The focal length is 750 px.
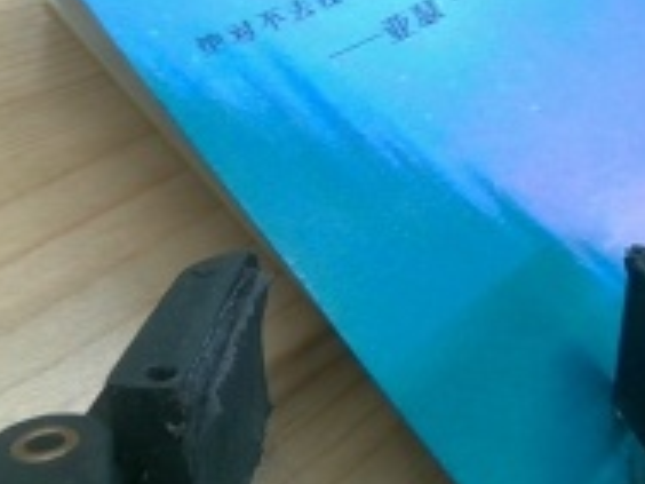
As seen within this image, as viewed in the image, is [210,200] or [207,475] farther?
[210,200]

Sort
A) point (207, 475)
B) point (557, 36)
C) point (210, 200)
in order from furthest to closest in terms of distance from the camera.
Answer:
point (210, 200), point (557, 36), point (207, 475)

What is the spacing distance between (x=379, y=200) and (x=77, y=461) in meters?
0.051

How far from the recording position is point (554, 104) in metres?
0.117

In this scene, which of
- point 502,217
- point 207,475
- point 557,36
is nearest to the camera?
point 207,475

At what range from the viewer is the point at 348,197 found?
0.318 ft

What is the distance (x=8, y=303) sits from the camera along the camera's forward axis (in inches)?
5.02

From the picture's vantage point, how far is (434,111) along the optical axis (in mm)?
108

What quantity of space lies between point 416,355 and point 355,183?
0.024m

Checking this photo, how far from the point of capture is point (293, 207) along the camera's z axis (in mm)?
95

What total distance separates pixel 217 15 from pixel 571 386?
6.9cm

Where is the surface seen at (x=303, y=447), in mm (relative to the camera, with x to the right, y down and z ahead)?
(-3, 35, 127)

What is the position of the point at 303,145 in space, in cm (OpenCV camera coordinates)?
(-0.2, -1.3, 9.8)

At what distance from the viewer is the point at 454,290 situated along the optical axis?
9.6 cm

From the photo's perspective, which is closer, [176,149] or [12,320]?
[12,320]

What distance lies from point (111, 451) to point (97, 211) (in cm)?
8.3

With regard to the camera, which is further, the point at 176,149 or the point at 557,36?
the point at 176,149

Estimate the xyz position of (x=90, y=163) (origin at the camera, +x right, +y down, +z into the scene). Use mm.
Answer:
(-44, -15, 146)

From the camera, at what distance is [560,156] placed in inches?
4.43

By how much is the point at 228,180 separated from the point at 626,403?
0.057 m

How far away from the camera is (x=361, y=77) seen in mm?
106

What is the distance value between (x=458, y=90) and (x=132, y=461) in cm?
7.1

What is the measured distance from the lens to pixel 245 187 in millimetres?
94
